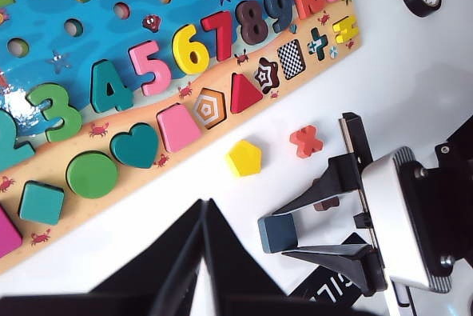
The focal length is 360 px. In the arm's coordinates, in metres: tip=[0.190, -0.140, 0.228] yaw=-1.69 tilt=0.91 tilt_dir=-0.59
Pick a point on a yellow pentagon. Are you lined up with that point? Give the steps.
Yellow pentagon: pixel (244, 156)
Where the gripper would land, going straight down: (119, 244)
Offset right in the picture ≈ 0.103 m
Offset up in the picture ≈ 0.079 m
Picture right, in the arm's axes = (cos(yaw), sin(yaw)) = (cos(-1.69), sin(-1.69)) = (-0.119, -0.993)
Picture up, in the arm's axes = (-sin(yaw), cos(yaw)) = (0.993, -0.119)
Move = offset right × picture right + offset up × picture up = 0.103 × (-0.119, -0.993) + 0.079 × (0.993, -0.119) = (0.066, -0.112) m
Target = tip + move = (0.190, -0.140) + (0.066, -0.112) = (0.256, -0.252) m
Distance to move = √(0.066² + (-0.112)²) = 0.130 m
Lined up (within 0.02 m)? 0.130 ≥ 0.02, so no
